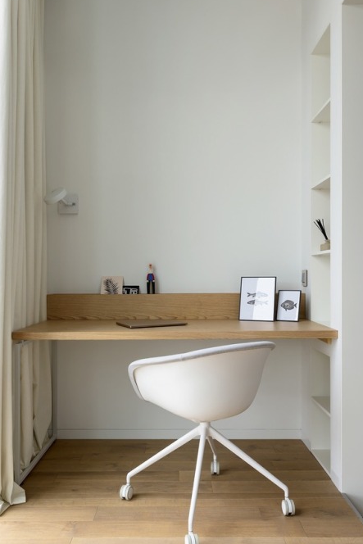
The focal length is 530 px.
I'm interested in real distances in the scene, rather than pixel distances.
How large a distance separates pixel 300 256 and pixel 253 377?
119 centimetres

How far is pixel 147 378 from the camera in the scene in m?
2.01

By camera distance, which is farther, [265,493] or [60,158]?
[60,158]

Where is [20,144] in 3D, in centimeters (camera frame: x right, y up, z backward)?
(-72, 57, -238)

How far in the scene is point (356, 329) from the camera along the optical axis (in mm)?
2203

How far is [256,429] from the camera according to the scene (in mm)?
3016

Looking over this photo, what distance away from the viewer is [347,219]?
2.21 meters

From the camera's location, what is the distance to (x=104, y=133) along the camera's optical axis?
3030mm

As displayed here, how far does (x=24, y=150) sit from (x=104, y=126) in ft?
2.10

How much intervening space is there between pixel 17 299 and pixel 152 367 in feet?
2.75

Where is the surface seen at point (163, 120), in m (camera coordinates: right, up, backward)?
(-0.10, 0.87, -3.03)

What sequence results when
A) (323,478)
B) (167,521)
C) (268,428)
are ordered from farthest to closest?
(268,428)
(323,478)
(167,521)

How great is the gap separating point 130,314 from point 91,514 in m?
1.12

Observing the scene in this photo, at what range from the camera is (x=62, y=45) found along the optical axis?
9.95ft

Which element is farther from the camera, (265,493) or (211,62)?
(211,62)

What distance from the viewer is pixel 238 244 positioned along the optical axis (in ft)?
9.91

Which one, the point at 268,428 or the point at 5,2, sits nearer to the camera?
the point at 5,2

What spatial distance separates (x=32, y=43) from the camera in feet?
8.77

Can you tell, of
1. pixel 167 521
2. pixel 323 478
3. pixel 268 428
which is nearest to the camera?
pixel 167 521

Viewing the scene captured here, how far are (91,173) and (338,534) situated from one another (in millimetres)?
2178

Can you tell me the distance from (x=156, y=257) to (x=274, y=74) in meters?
1.25

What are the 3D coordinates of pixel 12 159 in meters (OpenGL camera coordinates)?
(-0.73, 0.48, -2.27)

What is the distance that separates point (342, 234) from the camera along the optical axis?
7.24 feet
